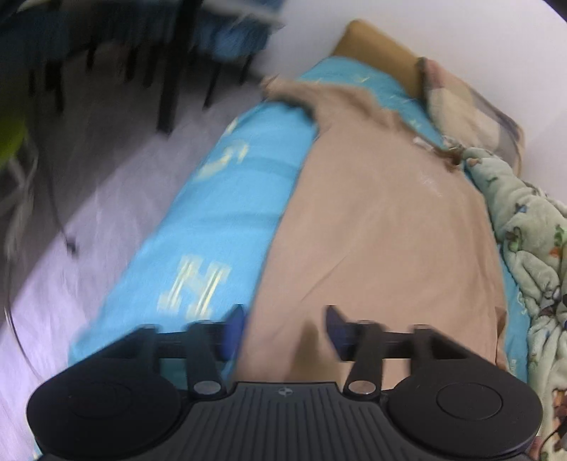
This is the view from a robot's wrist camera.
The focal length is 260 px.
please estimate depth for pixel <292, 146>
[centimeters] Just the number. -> 33.8
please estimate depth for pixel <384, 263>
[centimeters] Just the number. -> 27.7
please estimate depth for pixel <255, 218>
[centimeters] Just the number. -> 25.2
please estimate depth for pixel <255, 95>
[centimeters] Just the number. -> 111.8
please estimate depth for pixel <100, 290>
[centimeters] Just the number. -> 48.3
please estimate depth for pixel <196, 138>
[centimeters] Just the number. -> 82.9
